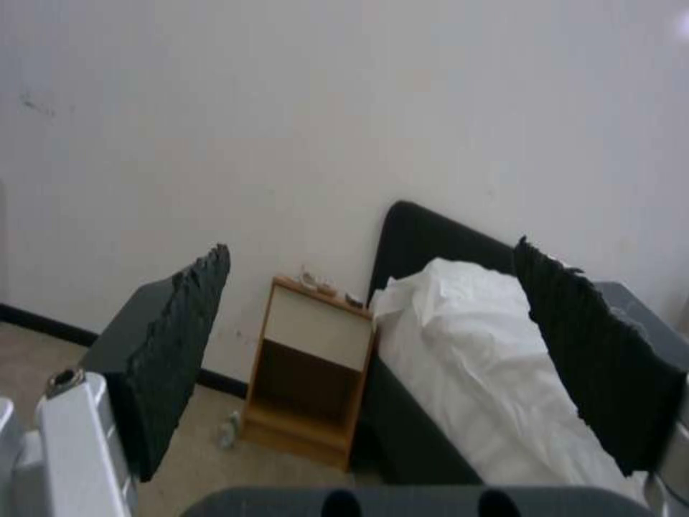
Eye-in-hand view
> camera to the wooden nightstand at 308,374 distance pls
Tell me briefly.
4.2 ft, roughly.
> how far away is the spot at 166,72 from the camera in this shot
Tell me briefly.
4.6 ft.
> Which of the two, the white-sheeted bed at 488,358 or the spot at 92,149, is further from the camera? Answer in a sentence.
My answer is the spot at 92,149.
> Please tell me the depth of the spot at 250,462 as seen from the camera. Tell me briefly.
3.6 ft from the camera.
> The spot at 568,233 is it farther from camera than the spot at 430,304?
yes
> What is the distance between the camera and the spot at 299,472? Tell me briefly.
Estimated at 3.7 ft.
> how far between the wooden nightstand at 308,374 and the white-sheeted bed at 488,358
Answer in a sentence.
I'd say 2.6 ft.
